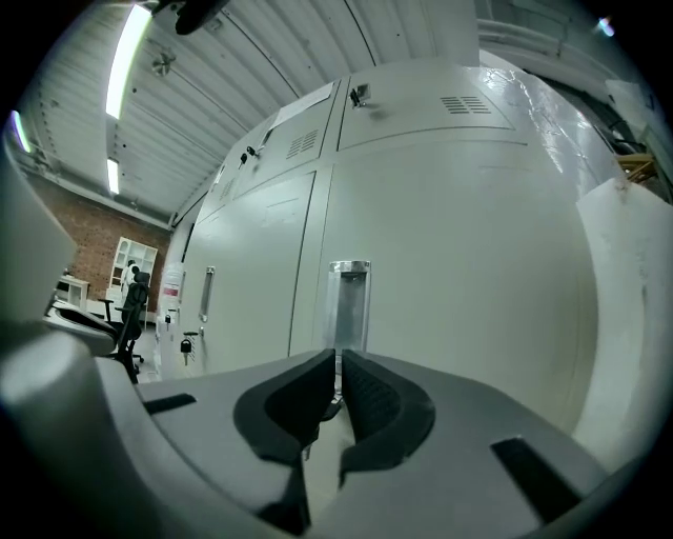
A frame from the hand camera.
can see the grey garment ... no
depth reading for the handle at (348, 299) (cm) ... 15.0
